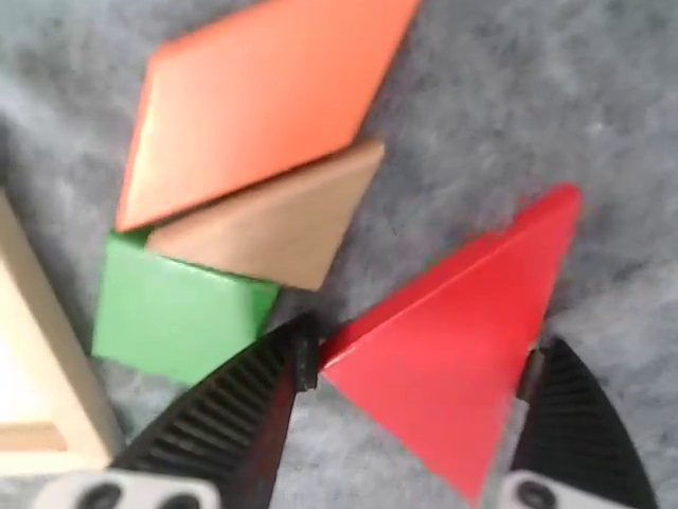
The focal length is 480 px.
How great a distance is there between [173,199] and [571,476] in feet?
0.27

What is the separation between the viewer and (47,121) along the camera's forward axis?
9.1 centimetres

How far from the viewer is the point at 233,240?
9.4 cm

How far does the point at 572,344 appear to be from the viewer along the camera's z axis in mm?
115

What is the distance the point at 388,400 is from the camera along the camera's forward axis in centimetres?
11.2

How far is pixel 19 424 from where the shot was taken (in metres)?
0.13

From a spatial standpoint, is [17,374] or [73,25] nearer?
[73,25]

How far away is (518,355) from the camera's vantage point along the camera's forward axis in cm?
10.7

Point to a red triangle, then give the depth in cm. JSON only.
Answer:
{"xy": [461, 344], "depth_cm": 10.5}

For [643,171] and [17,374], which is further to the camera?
[17,374]

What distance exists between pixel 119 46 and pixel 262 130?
0.03 meters

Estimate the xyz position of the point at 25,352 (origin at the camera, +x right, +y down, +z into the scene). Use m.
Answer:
(-0.072, 0.024, 0.112)

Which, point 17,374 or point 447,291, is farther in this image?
point 17,374

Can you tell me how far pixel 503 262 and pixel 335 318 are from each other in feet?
0.13

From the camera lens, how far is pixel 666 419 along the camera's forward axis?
0.13 meters

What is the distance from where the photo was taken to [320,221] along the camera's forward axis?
92 millimetres

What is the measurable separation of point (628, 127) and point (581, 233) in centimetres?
2.2

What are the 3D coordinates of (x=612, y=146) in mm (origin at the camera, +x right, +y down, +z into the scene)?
(51, -19, 88)
